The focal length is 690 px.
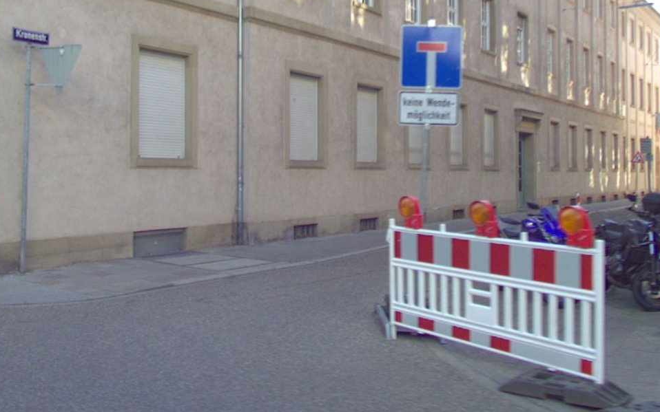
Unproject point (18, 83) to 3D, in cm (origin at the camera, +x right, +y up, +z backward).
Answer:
(-486, 186, -1033)

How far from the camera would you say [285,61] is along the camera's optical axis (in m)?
15.4

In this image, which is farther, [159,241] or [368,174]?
[368,174]

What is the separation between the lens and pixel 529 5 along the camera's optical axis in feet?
97.1

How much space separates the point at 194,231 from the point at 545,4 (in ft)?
76.3

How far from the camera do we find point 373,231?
1901cm

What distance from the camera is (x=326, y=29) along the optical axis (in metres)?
16.8

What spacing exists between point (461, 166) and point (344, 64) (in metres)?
8.04

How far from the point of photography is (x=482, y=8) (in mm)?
26104

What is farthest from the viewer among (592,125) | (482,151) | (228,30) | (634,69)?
(634,69)

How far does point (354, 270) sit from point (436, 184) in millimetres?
10727

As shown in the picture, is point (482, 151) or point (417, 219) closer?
point (417, 219)

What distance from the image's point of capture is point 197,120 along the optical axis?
1349cm

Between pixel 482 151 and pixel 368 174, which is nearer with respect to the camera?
pixel 368 174

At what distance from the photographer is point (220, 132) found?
1412cm

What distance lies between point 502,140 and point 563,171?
7740 mm

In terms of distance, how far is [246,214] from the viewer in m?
14.6

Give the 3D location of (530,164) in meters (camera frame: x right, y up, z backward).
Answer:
(8.51, 1.78, -29.84)

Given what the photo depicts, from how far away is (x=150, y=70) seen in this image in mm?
12740

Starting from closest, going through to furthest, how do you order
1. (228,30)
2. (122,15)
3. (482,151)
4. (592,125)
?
(122,15) → (228,30) → (482,151) → (592,125)

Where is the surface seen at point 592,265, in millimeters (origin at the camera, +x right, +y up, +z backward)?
(1860, -405, -5084)

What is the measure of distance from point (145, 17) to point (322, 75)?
5.38 meters

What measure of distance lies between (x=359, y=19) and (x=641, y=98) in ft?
124
